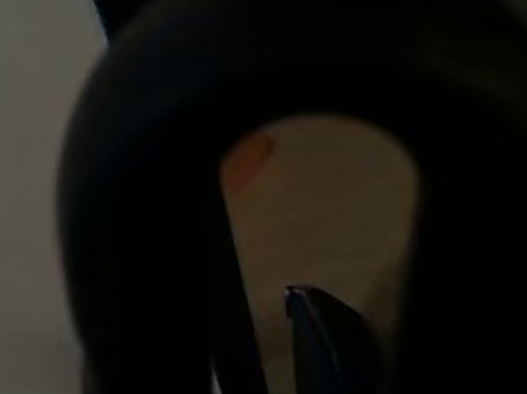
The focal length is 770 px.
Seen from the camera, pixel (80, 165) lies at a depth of 0.051 m.
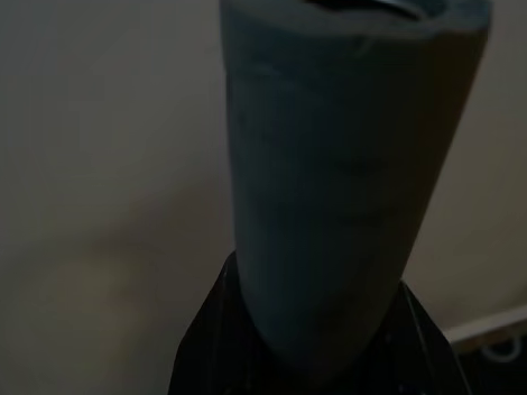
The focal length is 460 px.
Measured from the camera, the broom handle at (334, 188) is 0.052 m away.
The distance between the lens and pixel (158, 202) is 0.296 m.
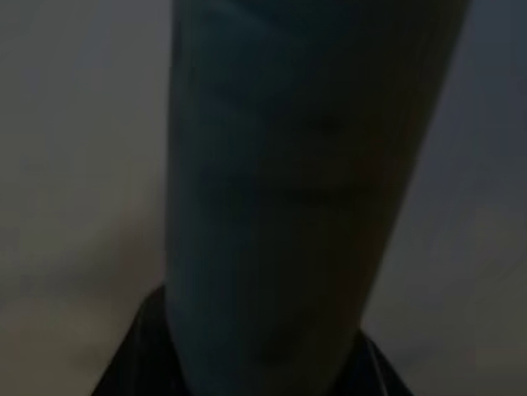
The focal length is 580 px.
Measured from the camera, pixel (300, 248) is 0.058 m away.
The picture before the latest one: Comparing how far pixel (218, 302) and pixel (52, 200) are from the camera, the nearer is pixel (218, 302).
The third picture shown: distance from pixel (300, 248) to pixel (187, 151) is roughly 0.015 m
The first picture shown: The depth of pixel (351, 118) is 0.051 m.
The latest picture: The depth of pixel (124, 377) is 0.066 m.
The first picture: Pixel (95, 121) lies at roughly 0.050 m from the camera.
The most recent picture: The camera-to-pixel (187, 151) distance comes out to 0.057 m.
